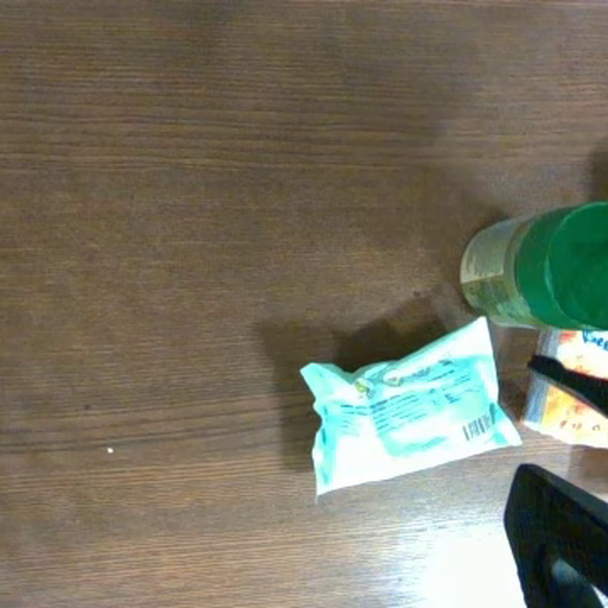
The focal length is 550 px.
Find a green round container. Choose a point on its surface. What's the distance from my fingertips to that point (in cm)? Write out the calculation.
Where the fingertips would meet: at (234, 499), depth ≈ 9.5 cm
Green round container: at (563, 267), depth ≈ 27.0 cm
Forward = object depth - fingertip depth = 27.0 - 9.5 = 17.5 cm
Right of the fingertips ≈ 16.1 cm
Down from the fingertips ≈ -5.2 cm
Straight-line distance = √(forward² + right² + down²) = √(17.5² + 16.1² + (-5.2)²) = 24.3 cm
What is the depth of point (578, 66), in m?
0.36
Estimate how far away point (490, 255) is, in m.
0.32
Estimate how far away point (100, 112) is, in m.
0.32
